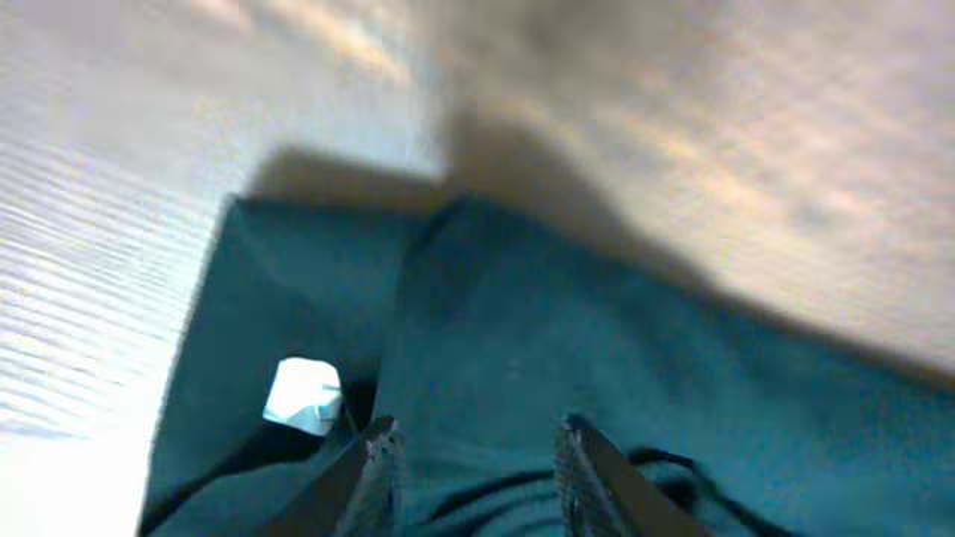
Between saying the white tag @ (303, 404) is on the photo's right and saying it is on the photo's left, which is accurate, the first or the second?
the second
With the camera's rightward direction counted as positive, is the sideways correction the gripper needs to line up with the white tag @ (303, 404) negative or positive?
negative
